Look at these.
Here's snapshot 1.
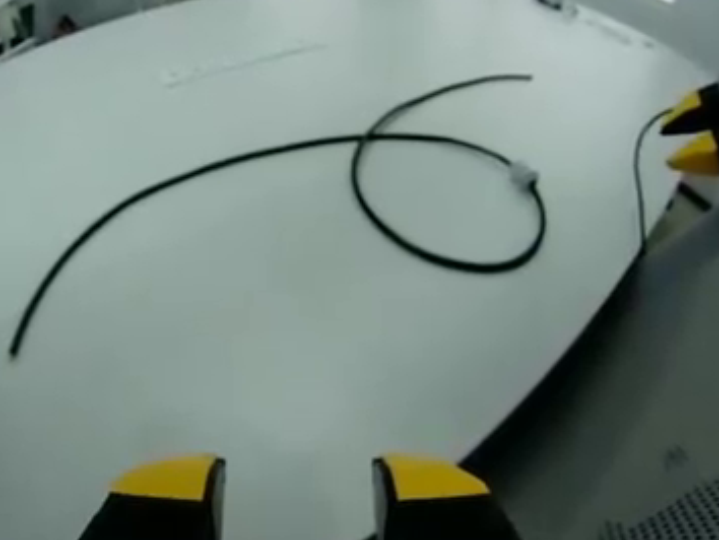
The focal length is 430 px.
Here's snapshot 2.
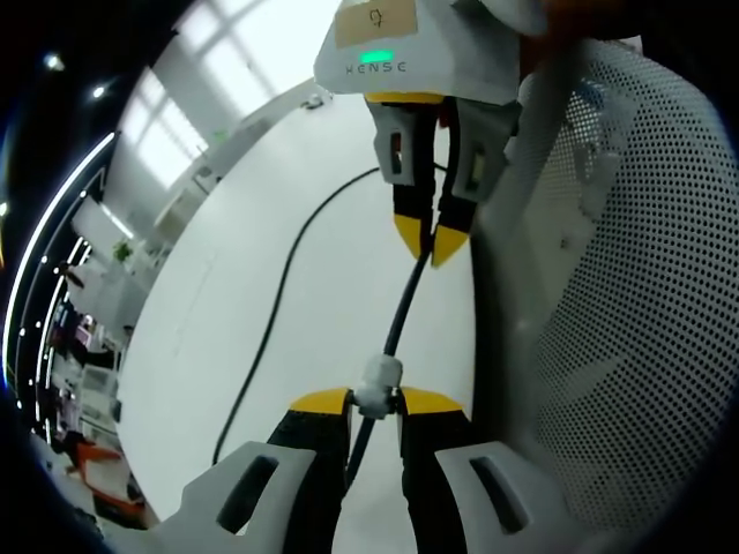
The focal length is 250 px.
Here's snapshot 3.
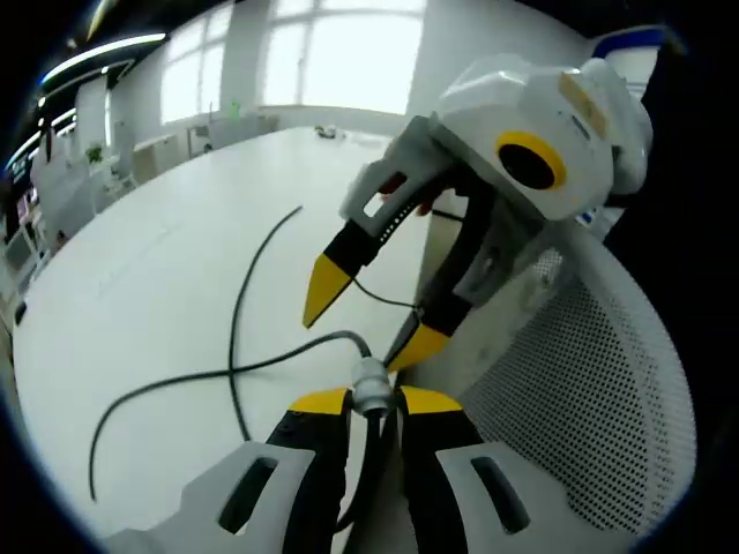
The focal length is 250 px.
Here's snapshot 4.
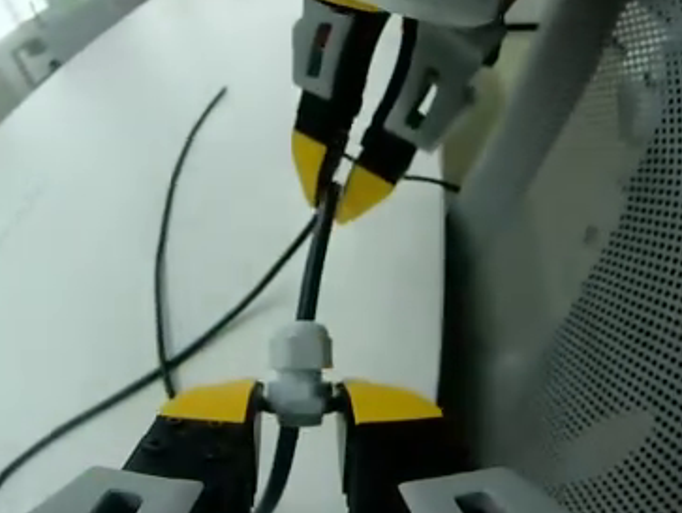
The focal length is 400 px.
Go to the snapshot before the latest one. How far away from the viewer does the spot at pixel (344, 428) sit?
The spot at pixel (344, 428) sits about 2.9 inches away.
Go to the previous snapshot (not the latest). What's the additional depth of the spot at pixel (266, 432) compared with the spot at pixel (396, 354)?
By about 2.1 inches.
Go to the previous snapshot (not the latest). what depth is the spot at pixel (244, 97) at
76.5 inches from the camera.
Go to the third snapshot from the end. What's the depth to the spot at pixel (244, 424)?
Roughly 9.4 inches.
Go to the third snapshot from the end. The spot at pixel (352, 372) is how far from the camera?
Its depth is about 9.1 inches.
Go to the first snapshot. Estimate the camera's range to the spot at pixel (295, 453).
Roughly 8.6 inches from the viewpoint.
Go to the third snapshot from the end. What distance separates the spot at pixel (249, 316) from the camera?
The depth is 13.4 inches.
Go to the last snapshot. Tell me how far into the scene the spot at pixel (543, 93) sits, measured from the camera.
The spot at pixel (543, 93) sits about 7.2 inches away.
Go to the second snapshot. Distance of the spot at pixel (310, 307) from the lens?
Somewhere near 11.9 inches.
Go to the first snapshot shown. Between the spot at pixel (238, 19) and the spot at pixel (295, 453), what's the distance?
About 34.4 inches apart.
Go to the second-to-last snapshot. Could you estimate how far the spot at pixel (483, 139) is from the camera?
I'd estimate 2.8 inches.
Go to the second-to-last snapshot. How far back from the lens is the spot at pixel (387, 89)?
Maybe 70.2 inches.
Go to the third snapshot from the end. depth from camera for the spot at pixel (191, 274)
The spot at pixel (191, 274) sits about 21.9 inches away.
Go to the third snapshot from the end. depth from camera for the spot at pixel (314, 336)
I'd estimate 10.8 inches.
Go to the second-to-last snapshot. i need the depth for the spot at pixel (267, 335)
The camera is 11.3 inches from the spot at pixel (267, 335).
